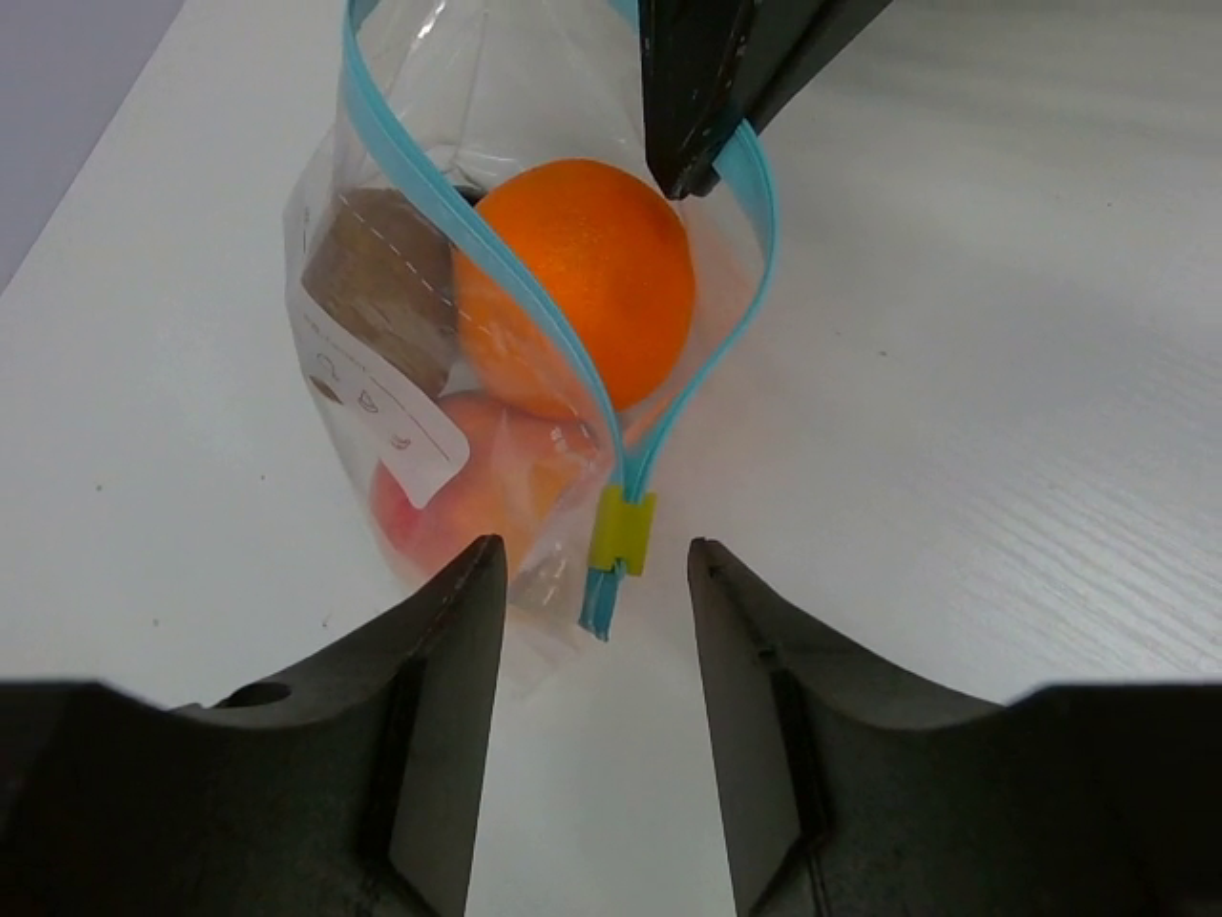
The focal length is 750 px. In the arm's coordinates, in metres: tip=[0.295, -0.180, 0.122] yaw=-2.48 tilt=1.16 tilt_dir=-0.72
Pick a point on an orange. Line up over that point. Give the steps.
Orange: pixel (573, 287)
Where the gripper would land: (739, 603)
Gap right in the picture ≈ -0.019 m
Gap up in the picture ≈ 0.075 m
Picture right, in the arm's axes = (cos(yaw), sin(yaw)) = (cos(-2.48), sin(-2.48)) = (-0.789, -0.614)
Picture up, in the arm's axes = (-sin(yaw), cos(yaw)) = (0.614, -0.789)
Move = gap right × picture right + gap up × picture up = -0.019 × (-0.789, -0.614) + 0.075 × (0.614, -0.789) = (0.061, -0.048) m
New position = tip + move = (0.295, -0.180) + (0.061, -0.048) = (0.356, -0.228) m
Length of the move = √(0.061² + (-0.048)²) = 0.078 m
Lined up to begin with (within 0.02 m)? 0.078 ≥ 0.02, so no
